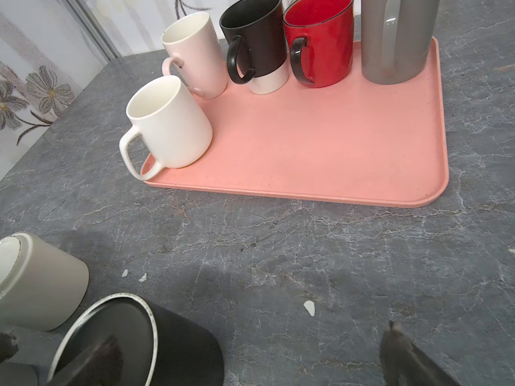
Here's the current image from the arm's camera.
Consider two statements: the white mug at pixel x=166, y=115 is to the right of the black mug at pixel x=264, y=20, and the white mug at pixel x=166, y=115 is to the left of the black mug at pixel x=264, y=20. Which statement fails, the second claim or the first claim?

The first claim

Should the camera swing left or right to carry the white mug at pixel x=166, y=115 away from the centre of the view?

Right

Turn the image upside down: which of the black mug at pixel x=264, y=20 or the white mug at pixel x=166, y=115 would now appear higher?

The white mug

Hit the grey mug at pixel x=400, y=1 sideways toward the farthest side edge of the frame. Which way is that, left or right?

Left

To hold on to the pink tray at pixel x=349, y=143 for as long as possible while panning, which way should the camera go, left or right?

Right

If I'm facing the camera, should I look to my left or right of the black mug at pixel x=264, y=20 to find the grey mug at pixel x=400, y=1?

Left

